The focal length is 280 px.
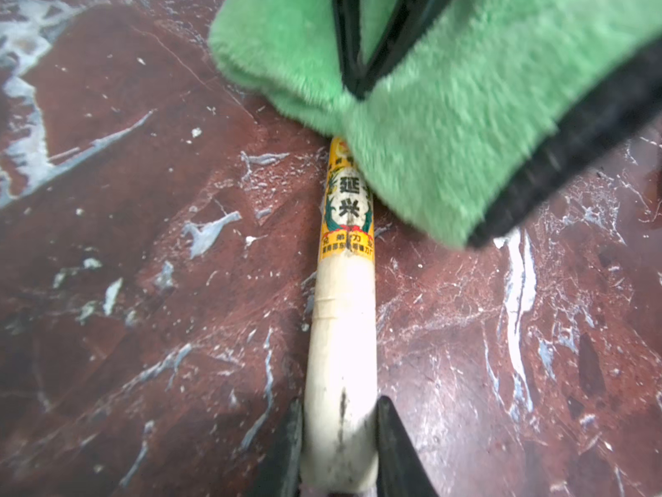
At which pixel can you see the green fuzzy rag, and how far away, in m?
(438, 128), 0.089 m

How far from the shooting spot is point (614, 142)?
0.207 feet

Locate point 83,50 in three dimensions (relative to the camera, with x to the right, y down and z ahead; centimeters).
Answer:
(-12.3, -9.3, 14.4)

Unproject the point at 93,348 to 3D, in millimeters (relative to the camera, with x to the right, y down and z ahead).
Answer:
(-79, 31, 96)

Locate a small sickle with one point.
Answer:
[341, 346]

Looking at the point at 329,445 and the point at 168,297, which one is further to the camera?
the point at 168,297

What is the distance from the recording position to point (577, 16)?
0.196 feet

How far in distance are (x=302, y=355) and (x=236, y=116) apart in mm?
117

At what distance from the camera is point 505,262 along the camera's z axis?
5.89 inches

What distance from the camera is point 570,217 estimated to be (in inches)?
6.97

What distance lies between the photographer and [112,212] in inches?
4.54

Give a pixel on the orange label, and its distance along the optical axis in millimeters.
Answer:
(347, 207), 112 millimeters

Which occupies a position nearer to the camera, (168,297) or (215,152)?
(168,297)

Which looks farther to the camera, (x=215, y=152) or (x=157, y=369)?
(x=215, y=152)

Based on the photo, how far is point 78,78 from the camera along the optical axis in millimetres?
137

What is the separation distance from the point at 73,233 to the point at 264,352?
84mm

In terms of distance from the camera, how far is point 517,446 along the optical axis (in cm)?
11.3

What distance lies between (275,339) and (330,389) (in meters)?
0.033

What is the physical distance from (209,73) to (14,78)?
8.1 centimetres

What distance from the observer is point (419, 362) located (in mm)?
118
